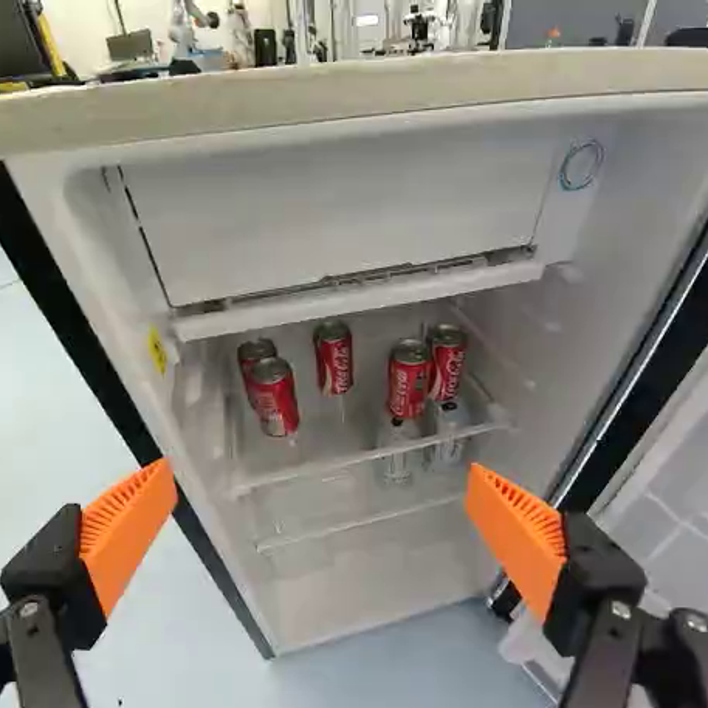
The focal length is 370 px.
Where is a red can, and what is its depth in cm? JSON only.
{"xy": [411, 355], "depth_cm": 48.6}
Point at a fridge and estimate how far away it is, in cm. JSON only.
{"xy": [577, 208], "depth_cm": 33.1}
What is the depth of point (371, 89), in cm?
17.2
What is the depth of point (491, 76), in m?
0.180
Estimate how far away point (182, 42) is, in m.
4.331
